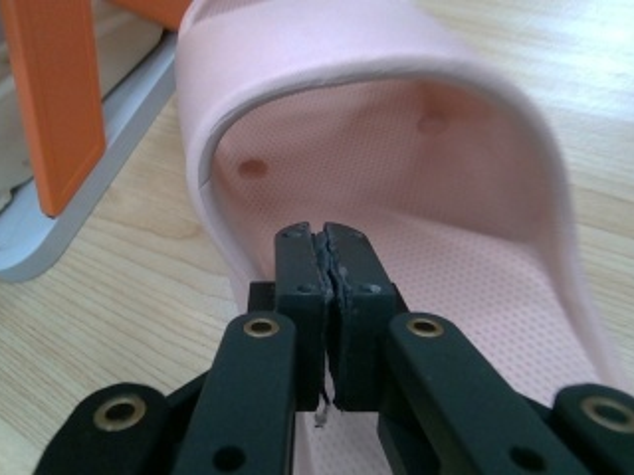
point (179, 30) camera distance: 7.2 in
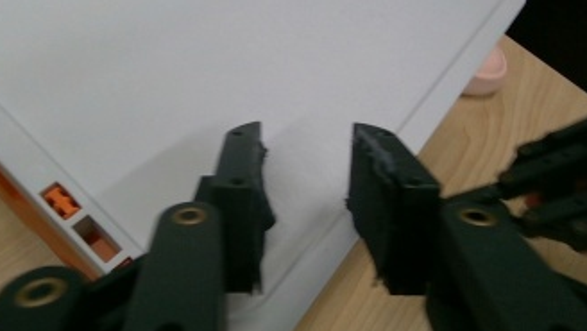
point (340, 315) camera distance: 10.8 in
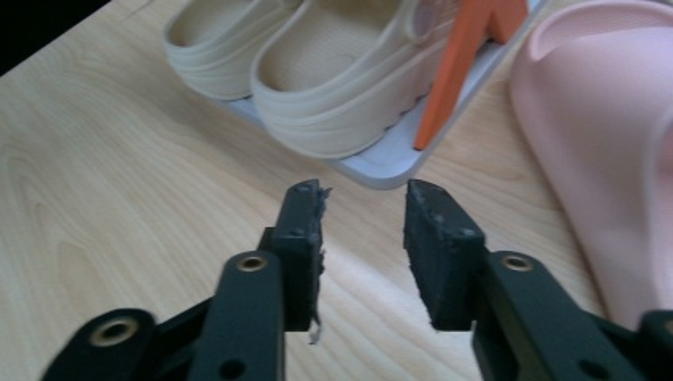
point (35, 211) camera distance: 11.2 in
